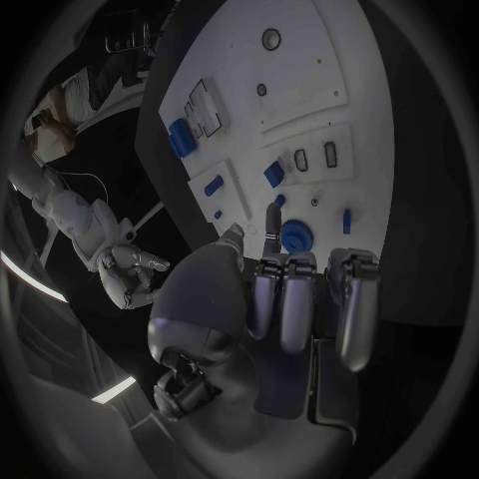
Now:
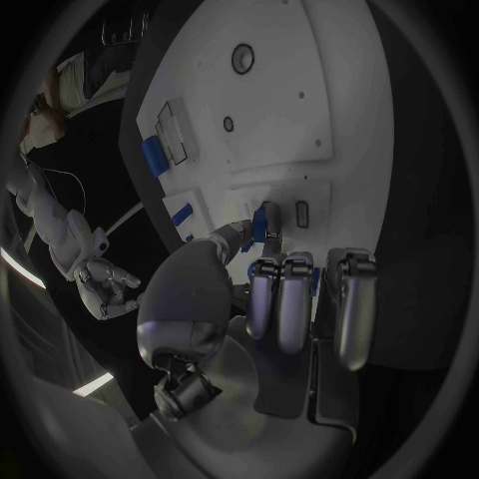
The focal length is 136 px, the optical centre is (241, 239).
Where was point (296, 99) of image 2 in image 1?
[316, 64]
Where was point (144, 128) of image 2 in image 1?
[168, 116]
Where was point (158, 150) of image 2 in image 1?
[186, 130]
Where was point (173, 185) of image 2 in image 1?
[200, 164]
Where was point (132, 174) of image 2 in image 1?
[150, 171]
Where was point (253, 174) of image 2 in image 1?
[285, 130]
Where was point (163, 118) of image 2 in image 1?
[195, 95]
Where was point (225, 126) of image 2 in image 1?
[258, 92]
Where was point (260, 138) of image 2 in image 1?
[291, 96]
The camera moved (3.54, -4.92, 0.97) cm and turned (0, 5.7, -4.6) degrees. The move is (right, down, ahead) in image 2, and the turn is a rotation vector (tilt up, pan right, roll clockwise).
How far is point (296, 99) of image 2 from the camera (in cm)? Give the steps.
Match in image 1: (316, 64)
Lens distortion: too large to triangulate
Estimated depth ≈ 7.2 cm
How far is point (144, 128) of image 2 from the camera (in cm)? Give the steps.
Match in image 1: (168, 116)
Lens distortion: too large to triangulate
Estimated depth ≈ 20.8 cm
